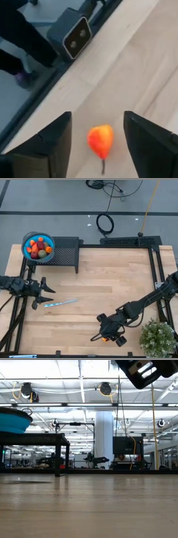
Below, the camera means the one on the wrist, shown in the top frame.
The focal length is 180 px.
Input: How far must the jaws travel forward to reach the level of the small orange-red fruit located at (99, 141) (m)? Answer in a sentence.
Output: Along the tool axis, the small orange-red fruit located at (99, 141) sits beyond the tool tip by 0.057m.
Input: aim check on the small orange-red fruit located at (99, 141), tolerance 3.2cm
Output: no
